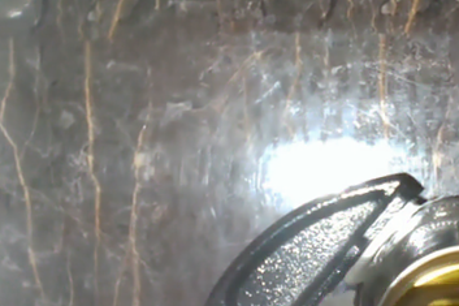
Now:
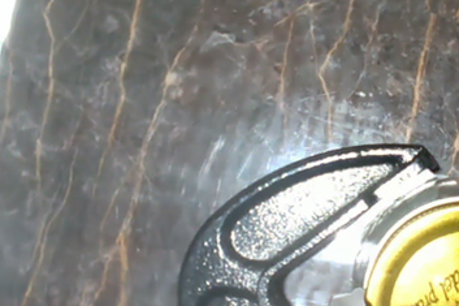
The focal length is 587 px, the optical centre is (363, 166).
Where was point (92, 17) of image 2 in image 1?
[47, 116]
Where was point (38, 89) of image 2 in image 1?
[14, 199]
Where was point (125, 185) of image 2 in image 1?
[124, 274]
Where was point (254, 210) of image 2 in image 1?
[253, 274]
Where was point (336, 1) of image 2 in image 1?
[281, 44]
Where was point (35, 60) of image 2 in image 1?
[4, 171]
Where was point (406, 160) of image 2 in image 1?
[388, 194]
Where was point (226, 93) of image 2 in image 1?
[197, 161]
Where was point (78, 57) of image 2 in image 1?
[44, 160]
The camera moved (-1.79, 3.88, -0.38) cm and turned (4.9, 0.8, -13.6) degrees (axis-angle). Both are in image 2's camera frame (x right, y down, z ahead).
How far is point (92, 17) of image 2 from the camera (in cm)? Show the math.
Match in image 1: (47, 116)
Lens distortion: small
With the camera's turn undone = (47, 116) rotated by (-4.9, -0.8, 13.6) degrees = (54, 92)
Disparity in y = 92 − 17 = 75 px
Pixels from centre = 92 − 166 = -74 px
Depth = (focal length × move down − pixels from centre × move ahead) / disparity = (587 × 3.88 − (-74) × (-0.38)) / 75 = (2277.56 − 28.12) / 75 = 2249.44 / 75 = 30.0 cm
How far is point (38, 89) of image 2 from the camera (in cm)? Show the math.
Match in image 1: (14, 199)
Lens distortion: small
With the camera's turn undone = (14, 199) rotated by (-4.9, -0.8, 13.6) degrees = (-2, 164)
Disparity in y = 164 − 89 = 75 px
Pixels from centre = 164 − 166 = -2 px
Depth = (focal length × move down − pixels from centre × move ahead) / disparity = (587 × 3.88 − (-2) × (-0.38)) / 75 = (2277.56 − 0.76) / 75 = 2276.8 / 75 = 30.4 cm
